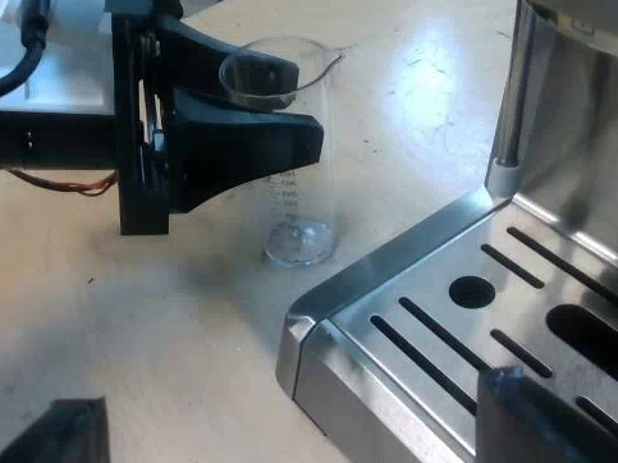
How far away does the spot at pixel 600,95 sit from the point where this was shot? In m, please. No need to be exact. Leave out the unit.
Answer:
0.30
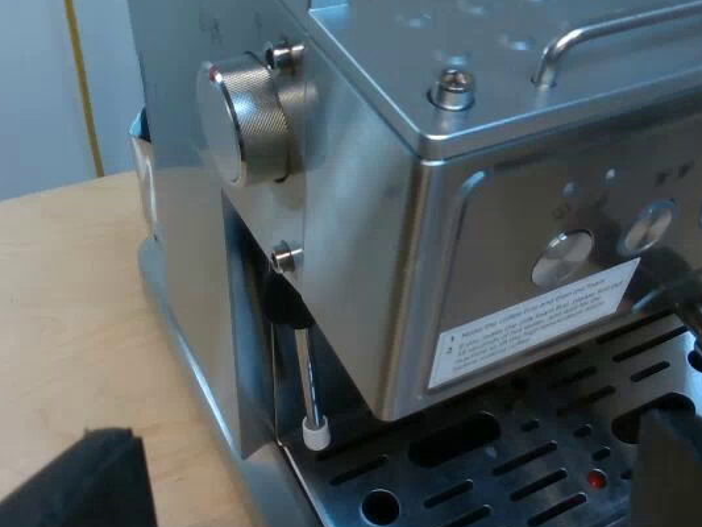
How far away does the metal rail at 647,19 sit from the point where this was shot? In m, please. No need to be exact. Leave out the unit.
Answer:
0.19
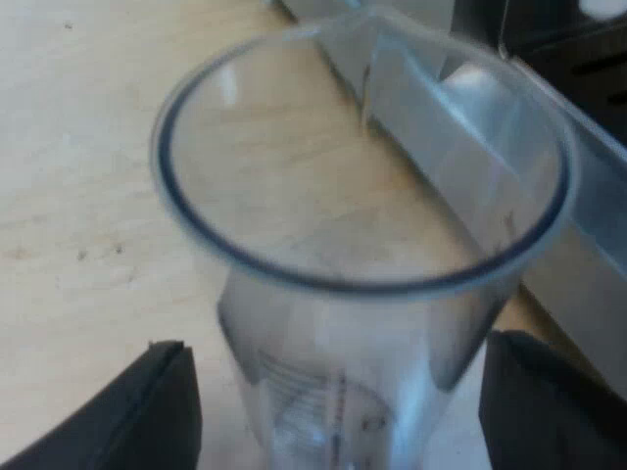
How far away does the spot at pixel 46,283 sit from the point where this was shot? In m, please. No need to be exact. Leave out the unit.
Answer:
0.20
